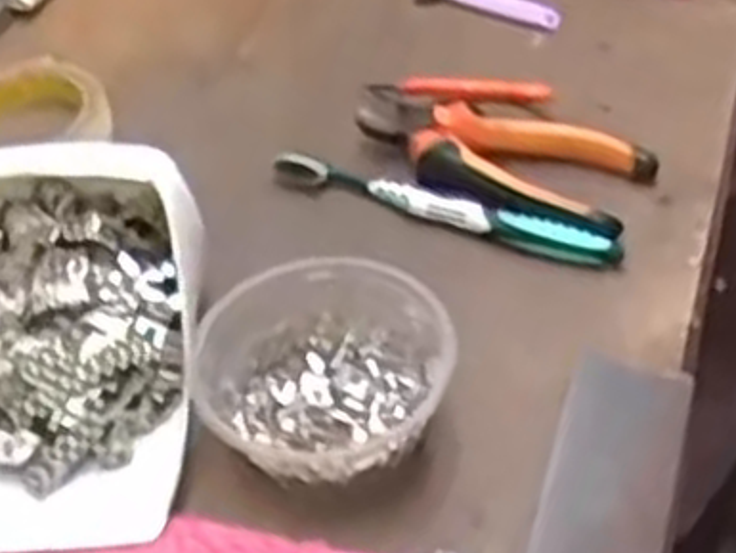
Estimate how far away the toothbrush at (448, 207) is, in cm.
65.1
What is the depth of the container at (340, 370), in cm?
55.0
